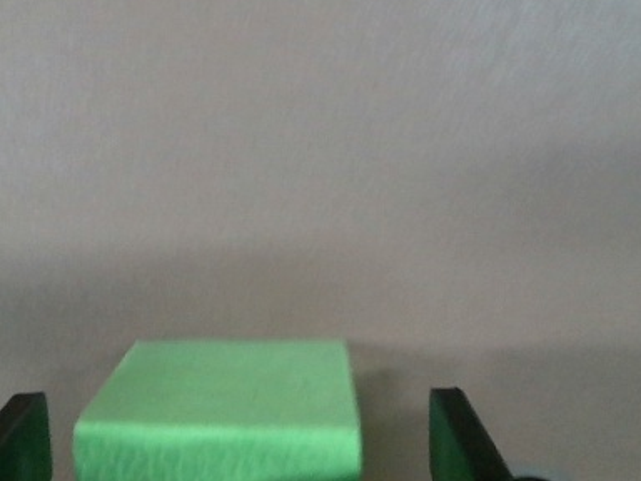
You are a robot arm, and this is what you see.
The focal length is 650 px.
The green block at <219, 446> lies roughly 3.7 centimetres from the fingertips.
